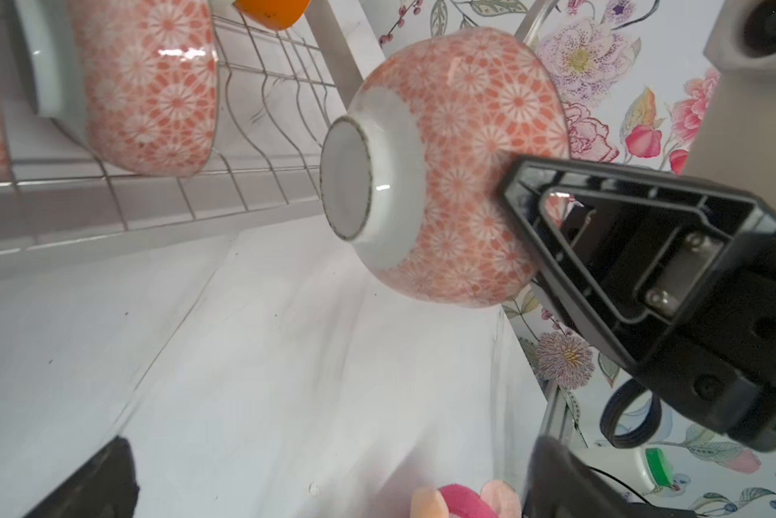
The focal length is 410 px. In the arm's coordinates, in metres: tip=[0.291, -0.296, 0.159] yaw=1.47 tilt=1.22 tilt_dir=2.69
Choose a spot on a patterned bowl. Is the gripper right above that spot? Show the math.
Patterned bowl: at (443, 169)
Spot straight below the gripper: (95, 502)
Gap right in the image ≈ 0.025 m
Gap up in the image ≈ 0.084 m
Image right, in the arm's axes = (cos(yaw), sin(yaw)) = (cos(1.47), sin(1.47)) = (0.101, 0.995)
Image up, in the arm's axes = (-sin(yaw), cos(yaw)) = (-0.995, 0.101)
Move = gap right × image right + gap up × image up = 0.025 × (0.101, 0.995) + 0.084 × (-0.995, 0.101) = (-0.081, 0.033) m
Goal = tip + move = (0.291, -0.296) + (-0.081, 0.033) = (0.210, -0.263) m
Distance to move = √((-0.081)² + 0.033²) = 0.087 m
Lined up (within 0.02 m)? 0.087 ≥ 0.02, so no
